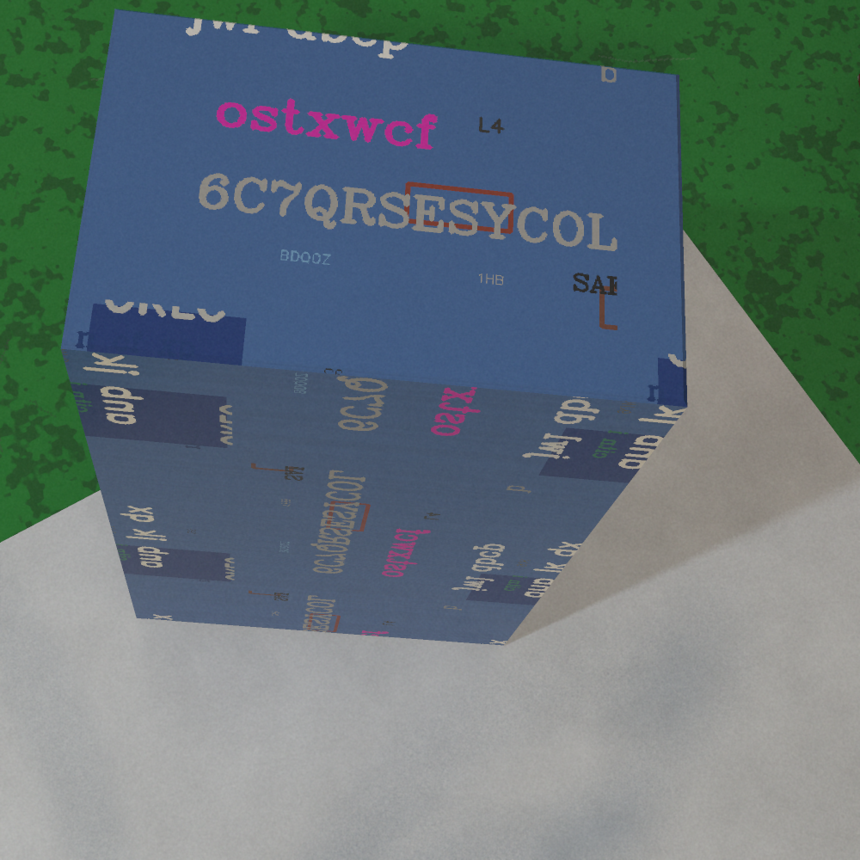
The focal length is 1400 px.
The box at (369, 322) appears at a camera distance of 0.211 m.
The z-distance from the camera to pixel (524, 334) is 0.213 m.
As the crow flies, pixel (506, 617) to the box at (369, 322) is 0.141 m.
